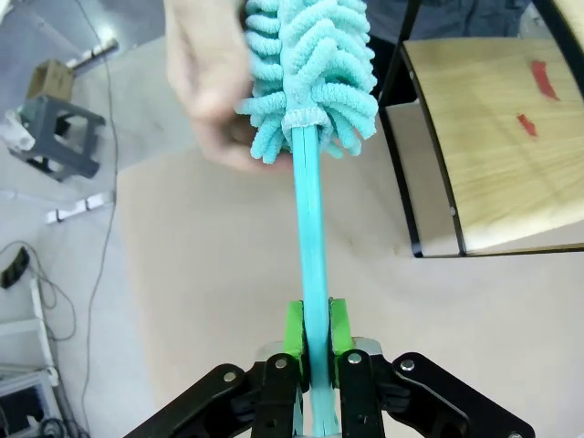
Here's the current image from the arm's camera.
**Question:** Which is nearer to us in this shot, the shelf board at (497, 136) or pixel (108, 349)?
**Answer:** The shelf board at (497, 136)

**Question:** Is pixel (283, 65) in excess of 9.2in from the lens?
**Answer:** No

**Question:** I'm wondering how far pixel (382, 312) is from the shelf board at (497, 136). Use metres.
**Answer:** 0.250m

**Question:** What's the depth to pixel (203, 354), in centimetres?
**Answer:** 41.2cm

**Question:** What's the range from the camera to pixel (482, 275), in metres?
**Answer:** 0.389m

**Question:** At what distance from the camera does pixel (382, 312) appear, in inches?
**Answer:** 15.6in

